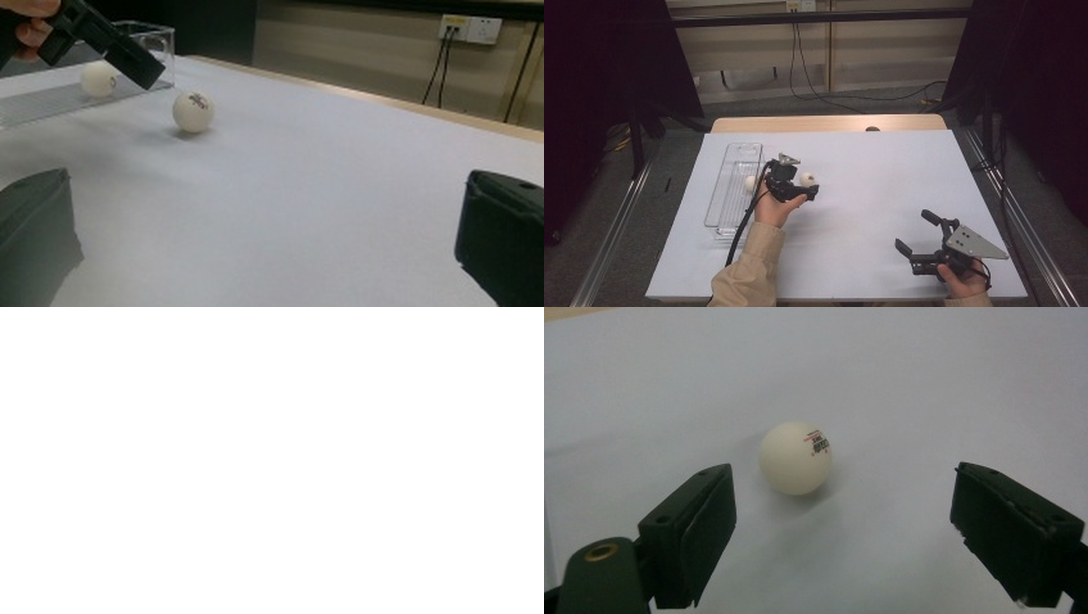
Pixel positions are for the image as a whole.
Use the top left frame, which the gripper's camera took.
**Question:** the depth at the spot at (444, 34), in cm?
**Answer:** Roughly 141.4 cm from the viewpoint.

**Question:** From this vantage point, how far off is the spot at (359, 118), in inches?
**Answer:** Roughly 17.0 in.

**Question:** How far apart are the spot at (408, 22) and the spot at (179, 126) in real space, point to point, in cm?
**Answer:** Just about 135.3 cm.

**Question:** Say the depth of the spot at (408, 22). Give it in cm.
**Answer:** I'd estimate 150.5 cm.

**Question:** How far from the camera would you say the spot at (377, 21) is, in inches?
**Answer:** The depth is 61.6 in.

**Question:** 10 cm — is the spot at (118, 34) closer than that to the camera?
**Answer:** nope

